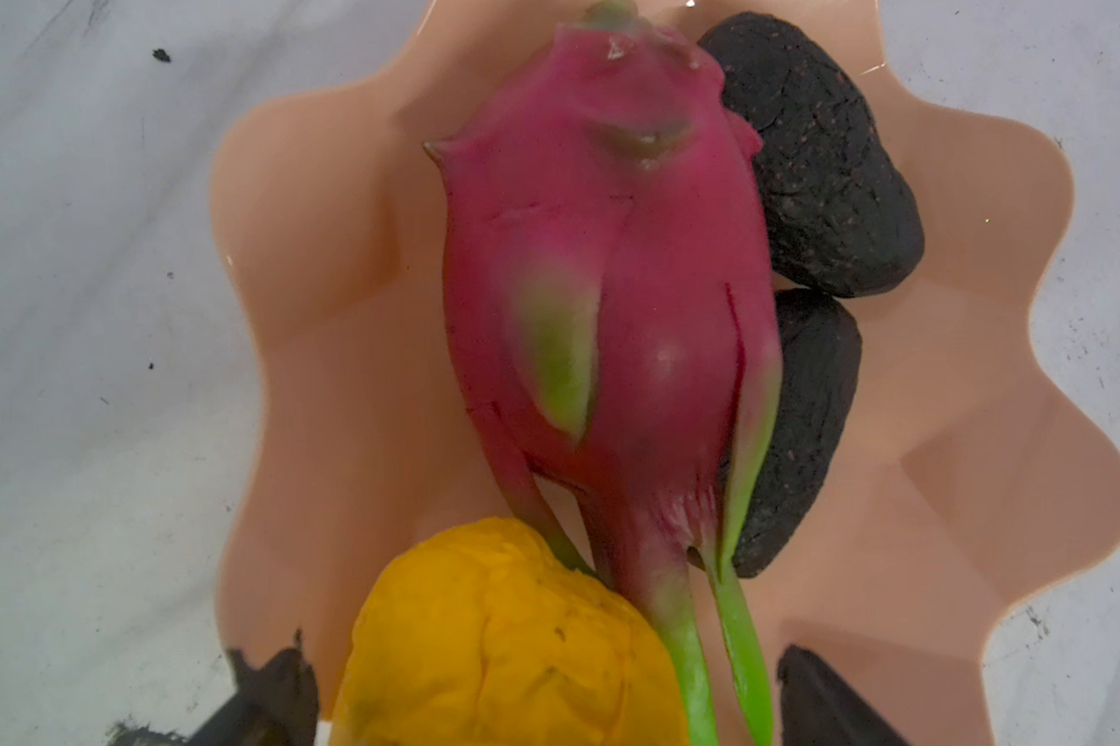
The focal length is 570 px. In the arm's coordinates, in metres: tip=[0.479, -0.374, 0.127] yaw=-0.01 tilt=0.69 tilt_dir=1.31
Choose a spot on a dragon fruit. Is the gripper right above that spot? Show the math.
Dragon fruit: at (608, 301)
Spot straight below the gripper: (555, 678)
Error right in the image: about 0.011 m
Error up in the image: about 0.064 m
Image right, in the arm's axes = (cos(yaw), sin(yaw)) = (cos(-0.01), sin(-0.01)) = (1.000, -0.010)
Image up, in the arm's axes = (-sin(yaw), cos(yaw)) = (0.010, 1.000)
Move = error right * image right + error up * image up = 0.011 * (1.000, -0.010) + 0.064 * (0.010, 1.000) = (0.012, 0.064) m
Goal = tip + move = (0.479, -0.374) + (0.012, 0.064) = (0.491, -0.310) m
Length of the move = sqrt(0.012^2 + 0.064^2) = 0.065 m
Lined up (within 0.02 m)? 0.065 >= 0.02, so no
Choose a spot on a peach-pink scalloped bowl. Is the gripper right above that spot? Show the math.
Peach-pink scalloped bowl: at (976, 500)
Spot straight below the gripper: (555, 678)
Error right in the image: about 0.155 m
Error up in the image: about 0.025 m
Image right, in the arm's axes = (cos(yaw), sin(yaw)) = (cos(-0.01), sin(-0.01)) = (1.000, -0.010)
Image up, in the arm's axes = (-sin(yaw), cos(yaw)) = (0.010, 1.000)
Move = error right * image right + error up * image up = 0.155 * (1.000, -0.010) + 0.025 * (0.010, 1.000) = (0.155, 0.023) m
Goal = tip + move = (0.479, -0.374) + (0.155, 0.023) = (0.634, -0.351) m
Length of the move = sqrt(0.155^2 + 0.023^2) = 0.157 m
Lined up (within 0.02 m)? 0.157 >= 0.02, so no
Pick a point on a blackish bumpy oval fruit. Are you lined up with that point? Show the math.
Blackish bumpy oval fruit: at (840, 207)
Spot straight below the gripper: (555, 678)
Error right in the image: about 0.086 m
Error up in the image: about 0.101 m
Image right, in the arm's axes = (cos(yaw), sin(yaw)) = (cos(-0.01), sin(-0.01)) = (1.000, -0.010)
Image up, in the arm's axes = (-sin(yaw), cos(yaw)) = (0.010, 1.000)
Move = error right * image right + error up * image up = 0.086 * (1.000, -0.010) + 0.101 * (0.010, 1.000) = (0.087, 0.100) m
Goal = tip + move = (0.479, -0.374) + (0.087, 0.100) = (0.566, -0.274) m
Length of the move = sqrt(0.087^2 + 0.100^2) = 0.133 m
Lined up (within 0.02 m)? 0.133 >= 0.02, so no
